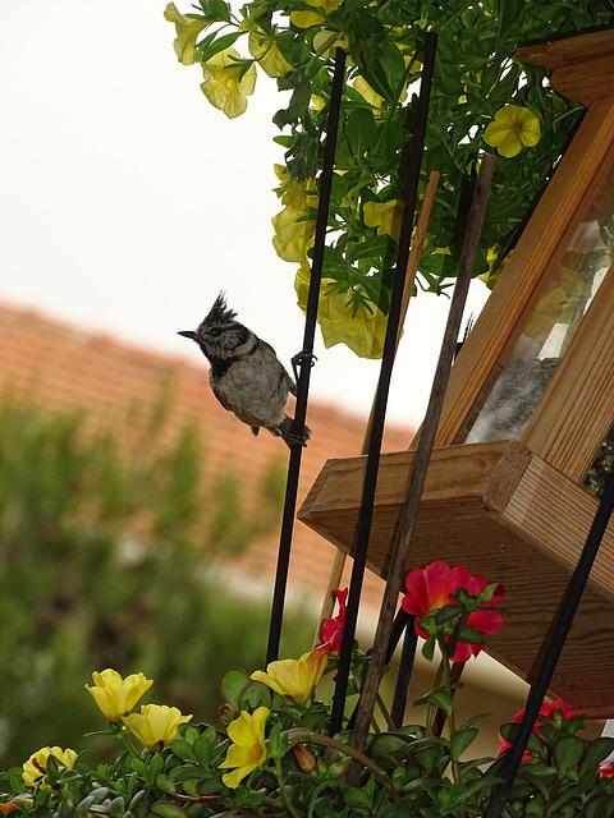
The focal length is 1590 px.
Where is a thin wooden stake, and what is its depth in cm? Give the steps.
Location: (424, 455)
Edges: (357, 747), (490, 159)
Apparent size = sqrt((490 - 357)^2 + (747 - 159)^2) = 603 px
Physical size: about 42.2 cm
Distance = focal length * physical size / apparent size = 1590 * 42.2 / 603 = 111.3 cm
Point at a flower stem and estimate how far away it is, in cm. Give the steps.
Location: (351, 753)
Edges: (289, 730), (399, 796)
Apparent size = sqrt((399 - 289)^2 + (796 - 730)^2) = 128 px
Physical size: about 8.7 cm
Distance = focal length * physical size / apparent size = 1590 * 8.7 / 128 = 108.1 cm
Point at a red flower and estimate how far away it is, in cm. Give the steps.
Location: (440, 593)
Edges: (409, 573), (496, 632)
Apparent size = sqrt((496 - 409)^2 + (632 - 573)^2) = 105 px
Physical size: about 7.6 cm
Distance = focal length * physical size / apparent size = 1590 * 7.6 / 105 = 115.1 cm
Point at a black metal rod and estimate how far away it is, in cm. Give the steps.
Location: (381, 390)
Edges: (335, 727), (432, 32)
Apparent size = sqrt((432 - 335)^2 + (727 - 32)^2) = 702 px
Physical size: about 51.3 cm
Distance = focal length * physical size / apparent size = 1590 * 51.3 / 702 = 116.2 cm
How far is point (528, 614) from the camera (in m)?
1.320
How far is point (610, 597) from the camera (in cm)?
119.0
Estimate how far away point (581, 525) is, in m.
1.178
